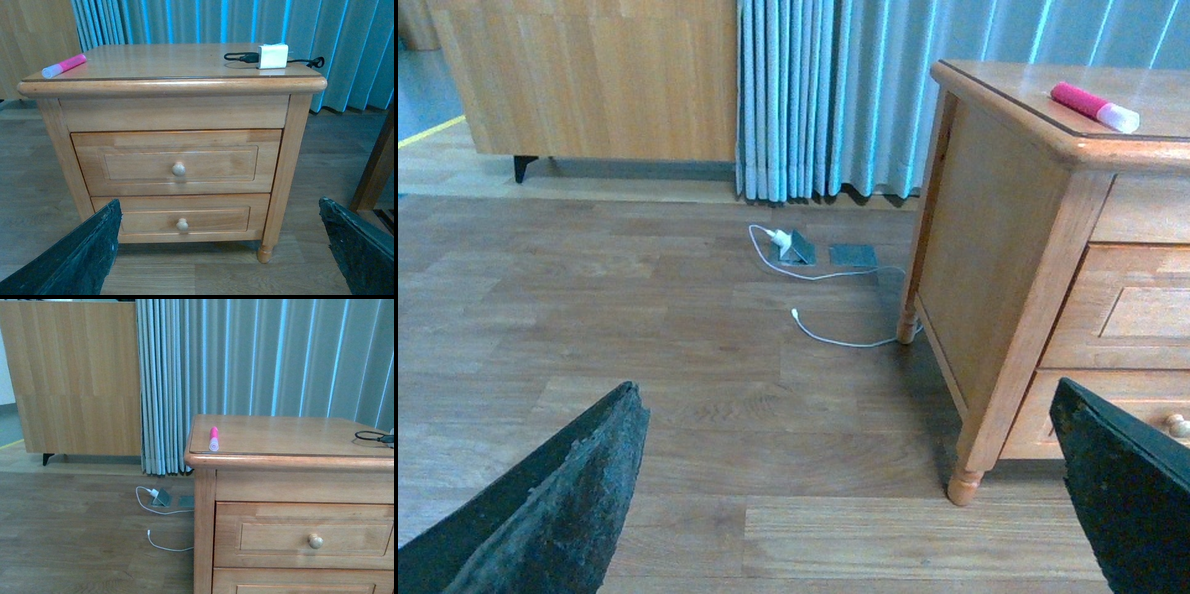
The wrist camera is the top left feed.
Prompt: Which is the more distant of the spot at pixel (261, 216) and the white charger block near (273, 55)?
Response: the spot at pixel (261, 216)

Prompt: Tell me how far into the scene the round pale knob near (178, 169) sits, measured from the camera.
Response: 45.1 cm

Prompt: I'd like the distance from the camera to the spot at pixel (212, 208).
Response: 52.2 cm

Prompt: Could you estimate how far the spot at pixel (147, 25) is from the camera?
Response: 132.8 cm

